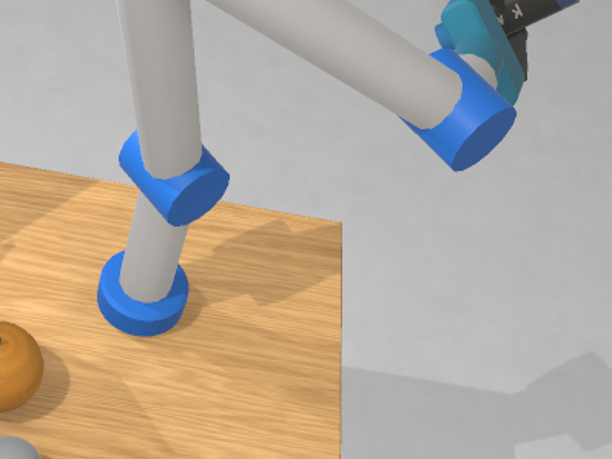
Going by depth from the camera, is the spot at pixel x=133, y=140 the nearer one relative to the spot at pixel x=563, y=204?
Answer:
yes
how far behind the spot at pixel x=125, y=308, depth-wise, is the spot at pixel x=469, y=233?
Answer:
1.24 metres
What distance is the spot at pixel x=208, y=99 from the camera at?
Answer:
2.44 metres
Need depth of the spot at pixel x=554, y=40 from the camera.
Answer:
2.81 metres
Depth of the spot at pixel x=544, y=68 from the viewer?
Answer:
2.75 metres
